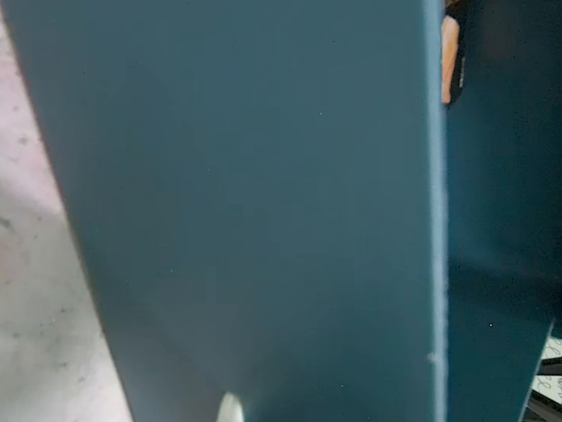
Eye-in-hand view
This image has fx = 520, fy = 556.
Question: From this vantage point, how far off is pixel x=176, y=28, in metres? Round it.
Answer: Close to 0.06 metres.

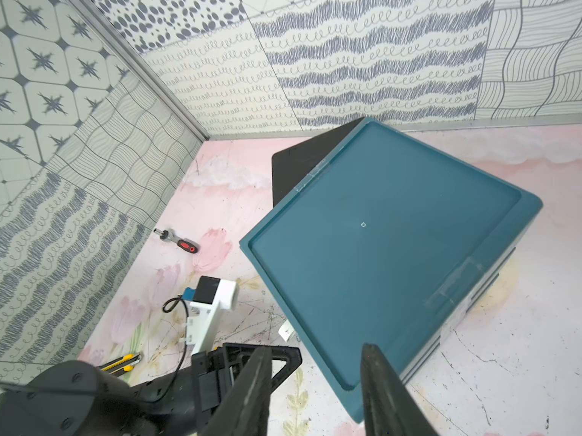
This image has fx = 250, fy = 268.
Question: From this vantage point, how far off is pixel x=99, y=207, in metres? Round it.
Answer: Close to 0.69 metres.

